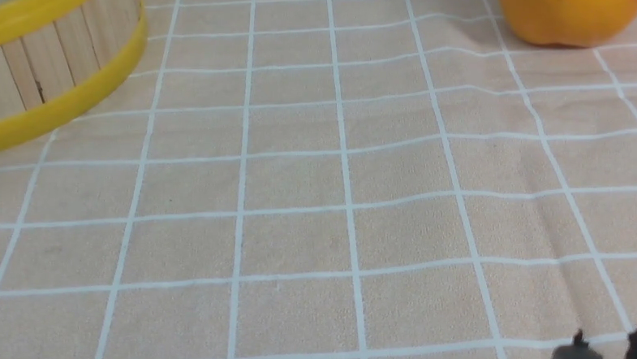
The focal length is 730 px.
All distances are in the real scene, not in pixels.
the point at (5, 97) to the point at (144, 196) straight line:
8.8 centimetres
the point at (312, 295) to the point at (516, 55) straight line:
20.1 centimetres
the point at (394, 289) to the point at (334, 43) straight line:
19.1 centimetres
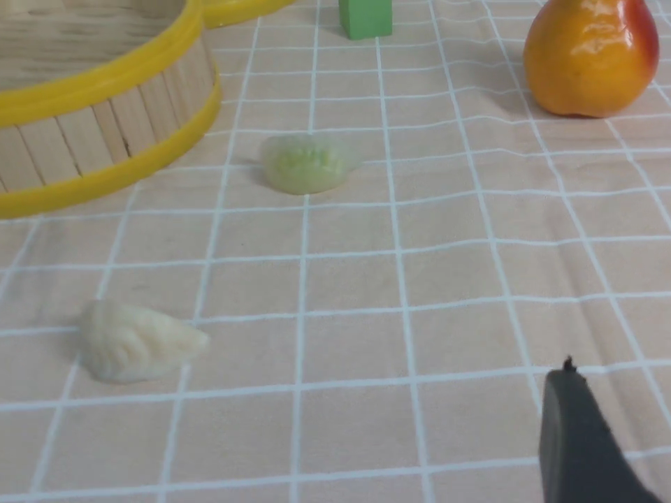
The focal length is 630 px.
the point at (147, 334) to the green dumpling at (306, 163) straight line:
13.5 centimetres
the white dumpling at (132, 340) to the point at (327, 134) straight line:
19.5 centimetres
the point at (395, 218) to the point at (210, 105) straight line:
15.8 centimetres
